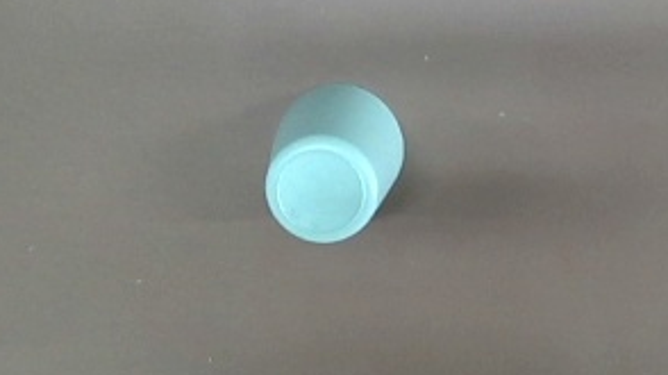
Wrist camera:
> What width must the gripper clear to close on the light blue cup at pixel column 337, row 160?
Approx. 6.2 centimetres.
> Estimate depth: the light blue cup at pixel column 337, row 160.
Approx. 43.0 centimetres.
